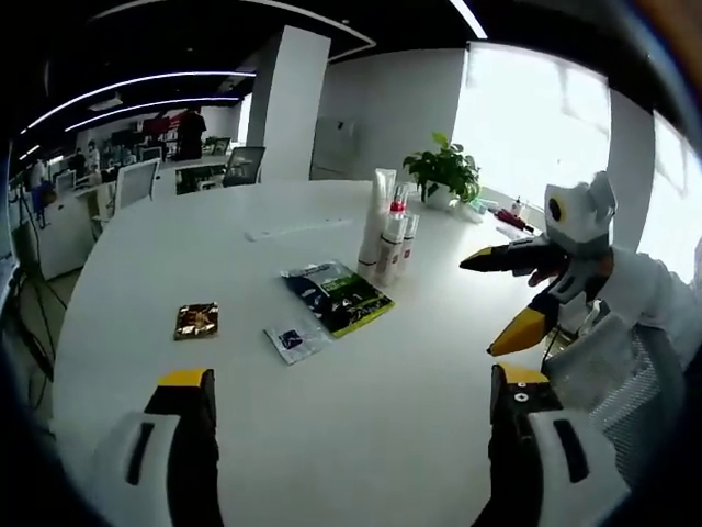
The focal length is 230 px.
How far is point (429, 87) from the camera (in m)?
2.09
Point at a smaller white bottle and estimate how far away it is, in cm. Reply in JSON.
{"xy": [393, 235], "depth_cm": 35.4}
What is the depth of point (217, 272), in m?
0.35
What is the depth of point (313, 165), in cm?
371.2
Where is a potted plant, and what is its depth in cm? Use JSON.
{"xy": [446, 172], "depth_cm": 93.8}
